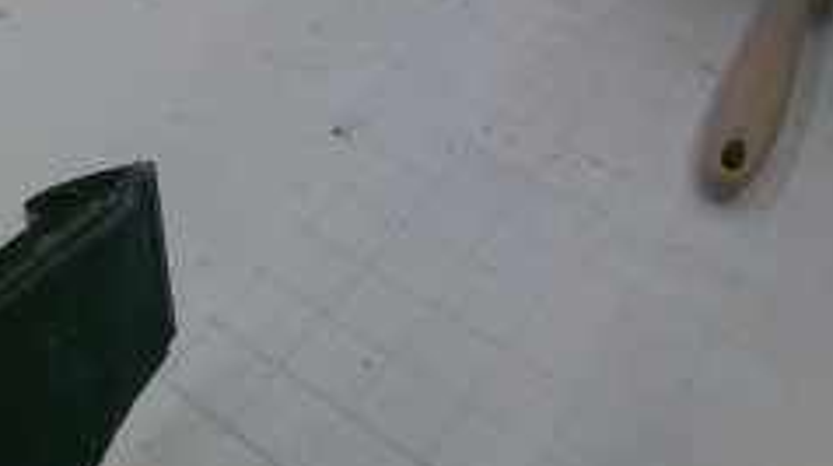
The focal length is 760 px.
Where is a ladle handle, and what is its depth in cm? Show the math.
Location: (750, 96)
Edge pixels: (743, 38), (796, 56)
Apparent size = √((796 − 743)² + (56 − 38)²) = 56 px
True size ≈ 2.1 cm
Depth = focal length × true size ÷ apparent size = 760 × 2.1 ÷ 56 = 28.5 cm
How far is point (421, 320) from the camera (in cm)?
21.1
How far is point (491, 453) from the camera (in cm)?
18.4
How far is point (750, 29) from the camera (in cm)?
30.5
